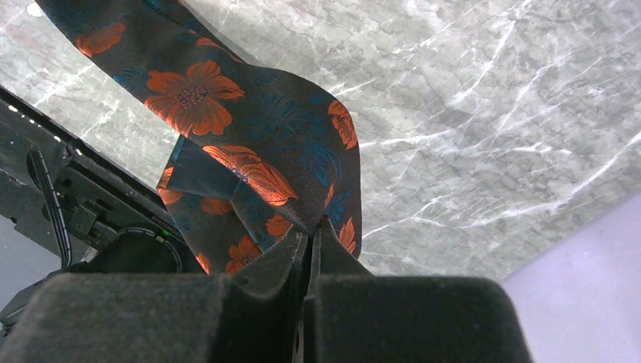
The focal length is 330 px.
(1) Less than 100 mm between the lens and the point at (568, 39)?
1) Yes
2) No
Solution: 2
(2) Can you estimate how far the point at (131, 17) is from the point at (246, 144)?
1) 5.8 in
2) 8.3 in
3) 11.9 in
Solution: 1
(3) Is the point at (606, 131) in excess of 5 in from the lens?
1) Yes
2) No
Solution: 1
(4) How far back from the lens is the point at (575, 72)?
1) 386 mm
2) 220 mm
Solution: 2
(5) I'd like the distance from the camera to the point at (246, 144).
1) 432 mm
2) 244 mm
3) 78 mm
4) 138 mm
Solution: 4
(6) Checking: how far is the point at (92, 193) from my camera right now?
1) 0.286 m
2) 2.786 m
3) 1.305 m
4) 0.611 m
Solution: 1
